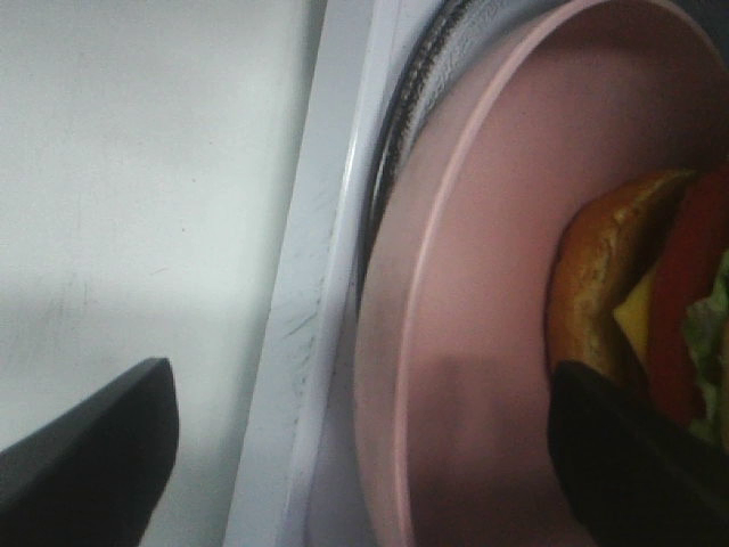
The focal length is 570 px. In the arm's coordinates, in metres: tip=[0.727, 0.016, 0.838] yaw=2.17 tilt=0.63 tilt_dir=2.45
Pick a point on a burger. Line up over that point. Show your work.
Burger: pixel (639, 301)
Spot straight below the gripper: (213, 305)
Offset right in the image: about 0.084 m
Offset up in the image: about 0.012 m
Image right, in the arm's axes = (cos(yaw), sin(yaw)) = (cos(2.17), sin(2.17)) = (-0.564, 0.826)
Image up, in the arm's axes = (-sin(yaw), cos(yaw)) = (-0.826, -0.564)
Move = offset right * image right + offset up * image up = 0.084 * (-0.564, 0.826) + 0.012 * (-0.826, -0.564) = (-0.057, 0.063) m
Target = tip + move = (0.727, 0.016) + (-0.057, 0.063) = (0.670, 0.079) m
Distance to move = sqrt((-0.057)^2 + 0.063^2) = 0.085 m
Lined up before moving (within 0.02 m)? 0.085 >= 0.02, so no
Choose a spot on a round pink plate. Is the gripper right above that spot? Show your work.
Round pink plate: pixel (600, 94)
Spot straight below the gripper: (213, 305)
Offset right in the image: about 0.116 m
Offset up in the image: about 0.070 m
Image right, in the arm's axes = (cos(yaw), sin(yaw)) = (cos(2.17), sin(2.17)) = (-0.564, 0.826)
Image up, in the arm's axes = (-sin(yaw), cos(yaw)) = (-0.826, -0.564)
Move = offset right * image right + offset up * image up = 0.116 * (-0.564, 0.826) + 0.070 * (-0.826, -0.564) = (-0.123, 0.056) m
Target = tip + move = (0.727, 0.016) + (-0.123, 0.056) = (0.604, 0.072) m
Distance to move = sqrt((-0.123)^2 + 0.056^2) = 0.135 m
Lined up (within 0.02 m)? 0.135 >= 0.02, so no
